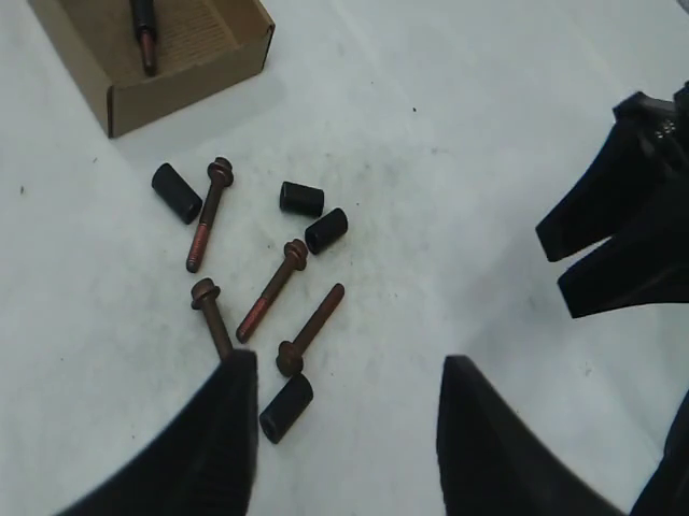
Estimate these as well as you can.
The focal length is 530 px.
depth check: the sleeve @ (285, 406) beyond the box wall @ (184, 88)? no
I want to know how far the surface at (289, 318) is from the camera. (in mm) 310 mm, roughly.
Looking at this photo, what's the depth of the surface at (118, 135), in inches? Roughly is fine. It's 13 in away.
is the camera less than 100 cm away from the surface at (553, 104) yes
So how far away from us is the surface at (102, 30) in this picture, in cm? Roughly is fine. About 34 cm from the camera.
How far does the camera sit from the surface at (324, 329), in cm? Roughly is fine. Roughly 32 cm from the viewpoint.
